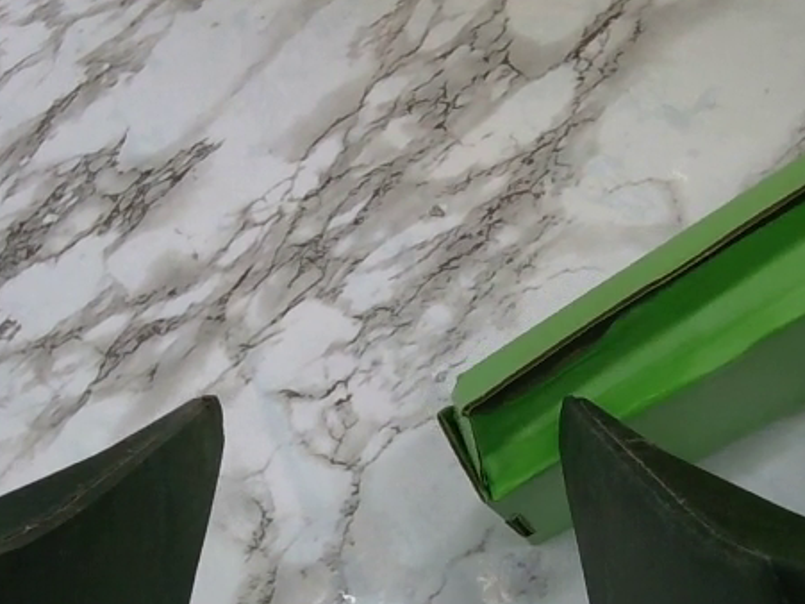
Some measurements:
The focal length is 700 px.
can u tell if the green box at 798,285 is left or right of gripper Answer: Right for the green box at 798,285.
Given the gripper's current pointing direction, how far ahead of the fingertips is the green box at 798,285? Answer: 26 mm more.
